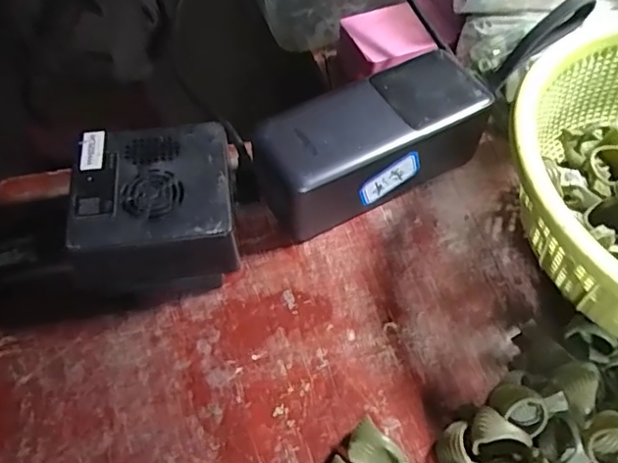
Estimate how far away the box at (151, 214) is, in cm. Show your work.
Endpoints: (67, 214), (233, 214)
Physical span ≈ 8.6 cm
Apparent span = 233 - 67 = 166 px
Focal length ≈ 570 px
Depth = focal length × physical span / apparent span = 570 × 8.6 / 166 = 29.5 cm
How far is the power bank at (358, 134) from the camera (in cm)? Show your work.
Endpoints: (261, 193), (484, 85)
Physical span ≈ 14.1 cm
Apparent span = √((484 - 261)² + (193 - 85)²) = 248 px
Depth = focal length × physical span / apparent span = 570 × 14.1 / 248 = 32.4 cm
